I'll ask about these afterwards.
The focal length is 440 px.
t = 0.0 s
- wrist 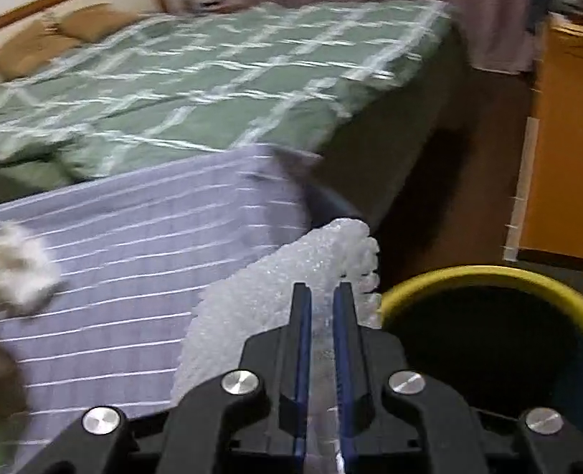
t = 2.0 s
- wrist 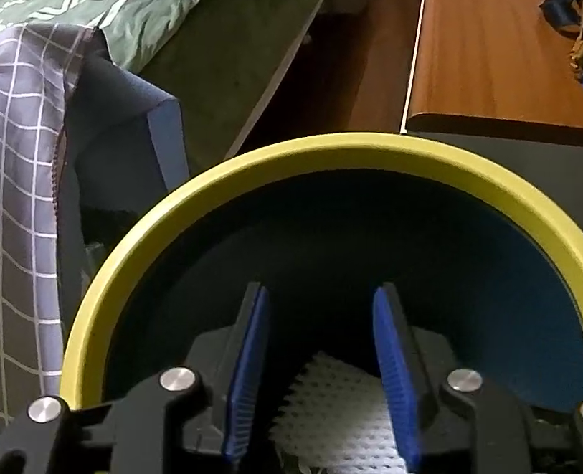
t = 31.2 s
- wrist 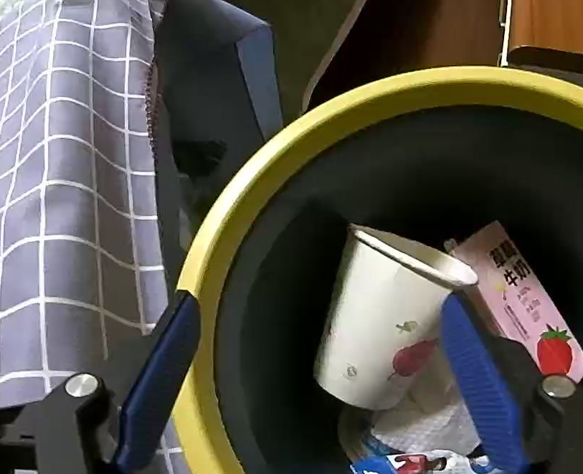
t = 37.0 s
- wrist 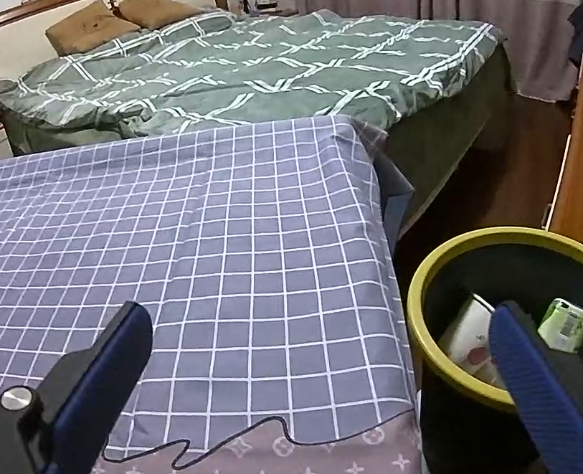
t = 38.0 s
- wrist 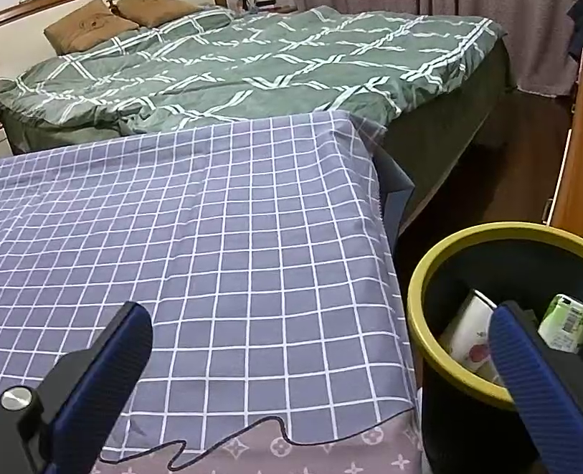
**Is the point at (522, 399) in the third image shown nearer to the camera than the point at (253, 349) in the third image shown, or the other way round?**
the point at (522, 399) in the third image shown

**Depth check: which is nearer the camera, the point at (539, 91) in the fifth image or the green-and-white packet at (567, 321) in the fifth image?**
the green-and-white packet at (567, 321) in the fifth image

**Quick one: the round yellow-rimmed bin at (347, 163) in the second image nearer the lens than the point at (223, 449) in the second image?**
no

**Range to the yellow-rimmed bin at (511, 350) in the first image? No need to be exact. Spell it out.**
forty centimetres

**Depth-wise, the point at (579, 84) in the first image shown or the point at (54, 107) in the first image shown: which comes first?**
the point at (579, 84) in the first image shown

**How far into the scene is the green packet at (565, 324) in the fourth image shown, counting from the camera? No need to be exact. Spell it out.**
thirty-eight centimetres

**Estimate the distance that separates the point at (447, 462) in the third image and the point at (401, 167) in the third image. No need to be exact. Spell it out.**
seventeen centimetres

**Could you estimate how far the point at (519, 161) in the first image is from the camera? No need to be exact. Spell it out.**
one hundred seventy-six centimetres

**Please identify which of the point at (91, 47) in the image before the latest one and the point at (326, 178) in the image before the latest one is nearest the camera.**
the point at (326, 178) in the image before the latest one

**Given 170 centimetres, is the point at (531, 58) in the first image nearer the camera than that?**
no

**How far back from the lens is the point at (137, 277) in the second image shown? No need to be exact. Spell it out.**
twenty-one centimetres

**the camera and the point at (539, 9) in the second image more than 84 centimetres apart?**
no

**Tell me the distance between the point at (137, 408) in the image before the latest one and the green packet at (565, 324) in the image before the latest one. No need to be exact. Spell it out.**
thirty-nine centimetres

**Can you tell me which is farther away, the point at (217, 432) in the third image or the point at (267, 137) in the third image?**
the point at (267, 137) in the third image

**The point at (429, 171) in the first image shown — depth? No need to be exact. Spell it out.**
one hundred eighty-five centimetres

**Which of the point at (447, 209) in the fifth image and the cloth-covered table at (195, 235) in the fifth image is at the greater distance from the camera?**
the point at (447, 209) in the fifth image

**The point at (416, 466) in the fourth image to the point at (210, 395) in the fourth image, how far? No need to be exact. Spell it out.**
fourteen centimetres

